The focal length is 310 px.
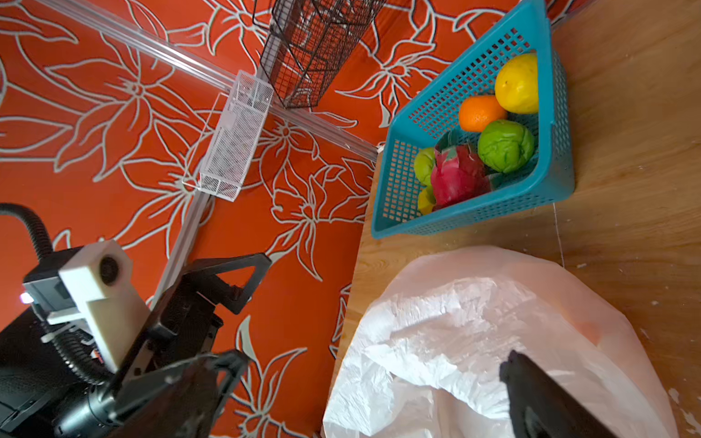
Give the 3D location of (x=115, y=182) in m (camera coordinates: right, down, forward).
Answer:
(-0.518, -0.079, 0.691)

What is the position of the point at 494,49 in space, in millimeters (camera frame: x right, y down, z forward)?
(215, -238, 431)

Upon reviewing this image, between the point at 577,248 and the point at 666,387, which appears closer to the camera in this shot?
the point at 666,387

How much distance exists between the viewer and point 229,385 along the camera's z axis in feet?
0.705

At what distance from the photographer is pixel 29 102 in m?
0.647

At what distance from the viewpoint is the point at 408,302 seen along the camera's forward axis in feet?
0.996

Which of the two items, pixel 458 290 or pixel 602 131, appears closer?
pixel 458 290

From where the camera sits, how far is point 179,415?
81 mm

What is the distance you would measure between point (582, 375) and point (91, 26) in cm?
105.0

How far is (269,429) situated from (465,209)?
686 mm

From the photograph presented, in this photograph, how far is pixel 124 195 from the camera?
69.6 centimetres

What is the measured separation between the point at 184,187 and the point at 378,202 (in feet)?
1.575

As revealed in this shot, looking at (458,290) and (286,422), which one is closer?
(458,290)

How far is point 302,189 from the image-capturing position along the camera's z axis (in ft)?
2.870

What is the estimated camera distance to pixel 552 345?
214 millimetres

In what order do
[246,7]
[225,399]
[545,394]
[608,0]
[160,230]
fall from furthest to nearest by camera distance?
[160,230] → [246,7] → [608,0] → [225,399] → [545,394]

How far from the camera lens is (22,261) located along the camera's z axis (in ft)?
2.003

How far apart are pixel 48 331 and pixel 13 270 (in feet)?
1.827

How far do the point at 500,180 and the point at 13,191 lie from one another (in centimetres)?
90.2

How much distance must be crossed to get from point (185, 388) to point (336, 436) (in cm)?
34.3

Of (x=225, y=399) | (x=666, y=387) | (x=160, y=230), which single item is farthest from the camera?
(x=160, y=230)

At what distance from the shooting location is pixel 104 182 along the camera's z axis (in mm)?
683

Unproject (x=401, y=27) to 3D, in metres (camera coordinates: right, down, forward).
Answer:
(0.098, -0.345, 0.556)
